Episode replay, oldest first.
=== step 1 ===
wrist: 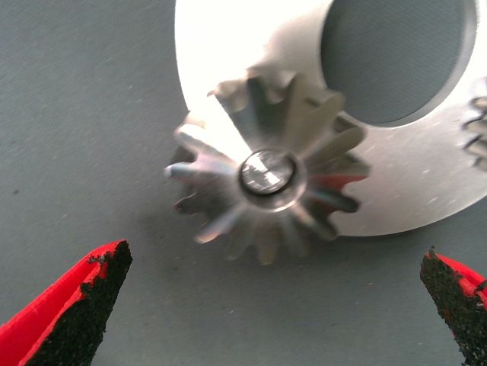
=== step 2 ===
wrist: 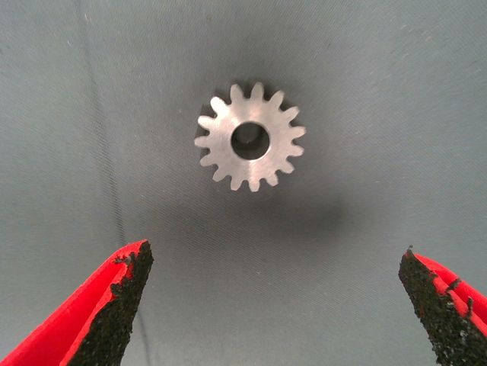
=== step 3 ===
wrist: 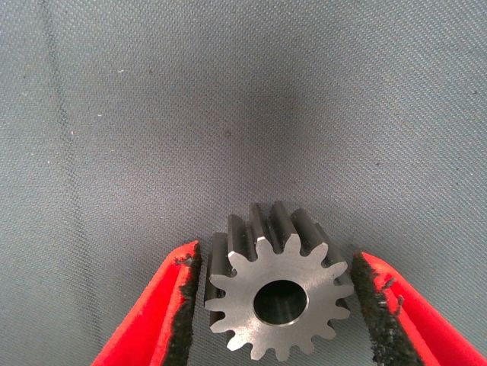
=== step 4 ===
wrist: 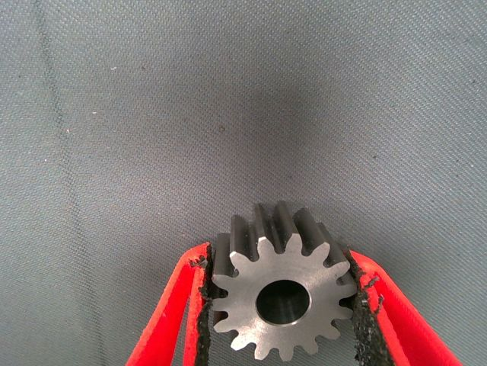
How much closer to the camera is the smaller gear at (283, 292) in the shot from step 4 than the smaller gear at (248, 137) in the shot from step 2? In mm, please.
35mm
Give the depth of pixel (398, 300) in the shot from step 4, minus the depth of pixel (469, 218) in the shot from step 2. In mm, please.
-102mm
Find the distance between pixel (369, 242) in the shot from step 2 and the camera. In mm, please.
Approx. 173mm
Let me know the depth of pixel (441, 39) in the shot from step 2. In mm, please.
Approx. 133mm
